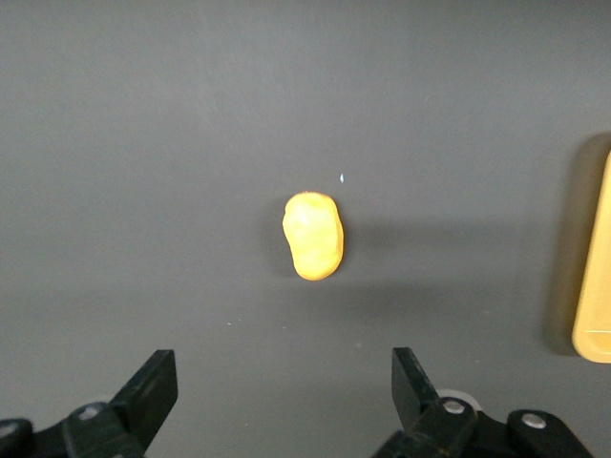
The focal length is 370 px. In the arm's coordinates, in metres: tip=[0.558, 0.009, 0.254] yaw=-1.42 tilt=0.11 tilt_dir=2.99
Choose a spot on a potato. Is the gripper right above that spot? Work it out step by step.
Potato: at (313, 237)
Spot straight below the gripper: (305, 251)
Error right in the image ≈ 0.008 m
Error up in the image ≈ 0.016 m
Image right, in the arm's axes = (cos(yaw), sin(yaw)) = (cos(-1.42), sin(-1.42)) = (0.150, -0.989)
Image up, in the arm's axes = (-sin(yaw), cos(yaw)) = (0.989, 0.150)
Move = error right × image right + error up × image up = 0.008 × (0.150, -0.989) + 0.016 × (0.989, 0.150) = (0.017, -0.006) m
New position = tip + move = (0.558, 0.009) + (0.017, -0.006) = (0.575, 0.003) m
Length of the move = √(0.017² + (-0.006)²) = 0.018 m
Lined up (within 0.02 m)? 0.018 < 0.02, so yes
